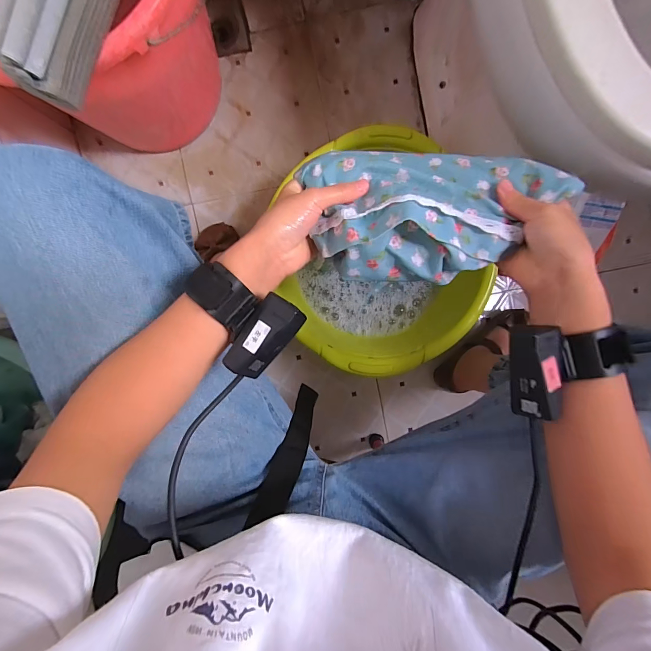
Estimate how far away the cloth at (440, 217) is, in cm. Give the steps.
Endpoints: (295, 177), (583, 191)
Physical size: about 25.0 cm
Size in the image = sqrt((583 - 295)^2 + (191 - 177)^2) = 288 px
Focal length: about 350 px
Distance from the camera = focal length * physical size / size in the image = 350 * 25.0 / 288 = 30.4 cm
